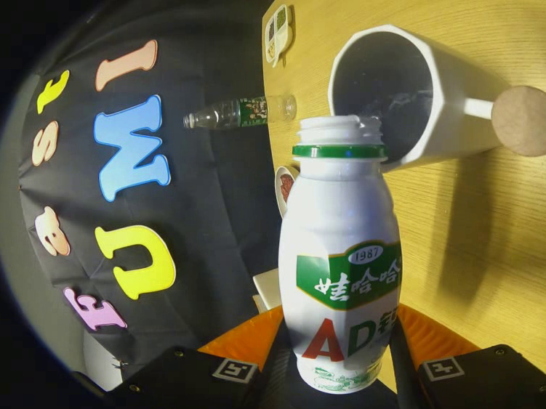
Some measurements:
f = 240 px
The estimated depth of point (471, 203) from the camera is 15.5 centimetres.
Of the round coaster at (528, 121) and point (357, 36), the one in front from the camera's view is the round coaster at (528, 121).
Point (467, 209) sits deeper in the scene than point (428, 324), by 7.2 centimetres.
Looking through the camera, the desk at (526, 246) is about 10.5 centimetres away.
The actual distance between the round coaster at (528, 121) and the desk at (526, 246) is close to 16.2 centimetres.
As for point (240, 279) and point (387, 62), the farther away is point (240, 279).
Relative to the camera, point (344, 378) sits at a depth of 9.6 centimetres.
